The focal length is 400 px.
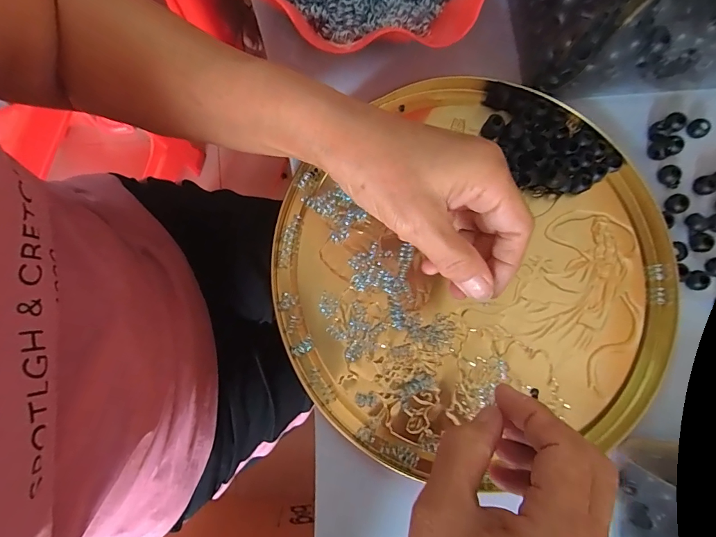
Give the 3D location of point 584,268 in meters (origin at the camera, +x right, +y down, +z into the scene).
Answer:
(0.176, 0.000, 0.307)

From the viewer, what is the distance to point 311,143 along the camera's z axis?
0.689 feet

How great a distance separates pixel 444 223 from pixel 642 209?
0.219 m

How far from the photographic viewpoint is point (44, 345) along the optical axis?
0.678 feet

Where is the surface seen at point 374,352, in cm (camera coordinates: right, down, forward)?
(1.2, 6.0, 28.2)

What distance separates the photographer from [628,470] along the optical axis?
0.892ft

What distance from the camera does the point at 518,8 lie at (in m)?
0.307

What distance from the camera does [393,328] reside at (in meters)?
0.286

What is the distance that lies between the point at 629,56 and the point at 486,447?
275 mm

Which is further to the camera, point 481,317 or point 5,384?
point 481,317

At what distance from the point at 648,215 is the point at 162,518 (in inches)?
18.97

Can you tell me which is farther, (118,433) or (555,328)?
(555,328)

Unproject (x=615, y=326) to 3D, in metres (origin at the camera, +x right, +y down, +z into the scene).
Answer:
(0.196, 0.044, 0.301)

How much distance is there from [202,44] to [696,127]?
1.283 feet

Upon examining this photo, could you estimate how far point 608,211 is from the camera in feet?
1.049

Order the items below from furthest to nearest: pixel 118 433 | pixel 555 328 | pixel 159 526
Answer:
1. pixel 159 526
2. pixel 555 328
3. pixel 118 433

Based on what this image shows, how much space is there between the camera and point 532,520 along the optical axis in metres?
0.158

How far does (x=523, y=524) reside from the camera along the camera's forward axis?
0.521 ft

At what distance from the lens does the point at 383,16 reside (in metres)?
0.281

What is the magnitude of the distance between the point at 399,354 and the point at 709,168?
0.302 meters

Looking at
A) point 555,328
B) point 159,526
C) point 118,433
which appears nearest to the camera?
point 118,433

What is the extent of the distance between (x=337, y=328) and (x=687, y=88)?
1.162ft

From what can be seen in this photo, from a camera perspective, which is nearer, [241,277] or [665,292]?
[665,292]
